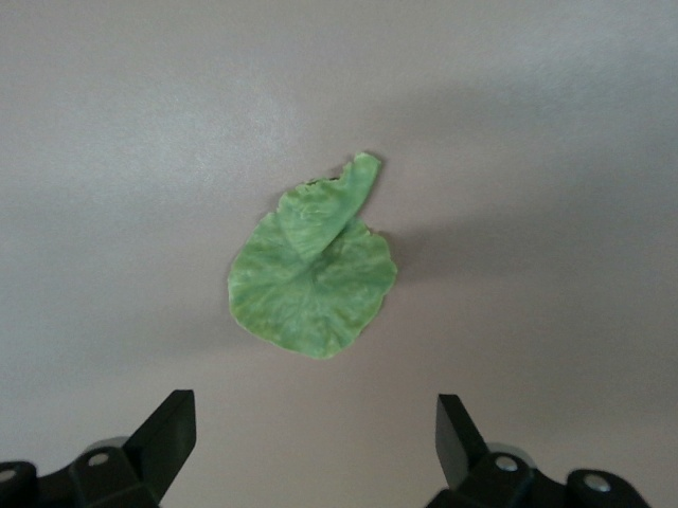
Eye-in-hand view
Farther one, the spot at pixel (95, 40) or the spot at pixel (662, 320)? Tell me briefly.
I'd go with the spot at pixel (662, 320).

Find the depth of the spot at pixel (340, 360). [centimetres] Tell me briefly.
Approximately 30.6 cm.

Work out how far the spot at pixel (406, 364) is from the spot at pixel (213, 436). [centimetres] Tell me briefly.
They're about 16.7 cm apart.

What's the z-distance of the spot at pixel (228, 288) from the camera (centimetres)? Tell me briefly.
Depth: 28.4 cm.

I need to know which of the spot at pixel (331, 35) and the spot at pixel (213, 436) is farther from the camera. Tell me briefly.
The spot at pixel (213, 436) lies farther out.

What's the distance from my viewpoint to the spot at pixel (406, 364) (centimetres)? Tell me briefly.
30.5 cm.

Straight-line distance, the spot at pixel (331, 35) to the spot at pixel (662, 320) (centimetres)? Tell me briefly.
It comes to 29.6 cm.

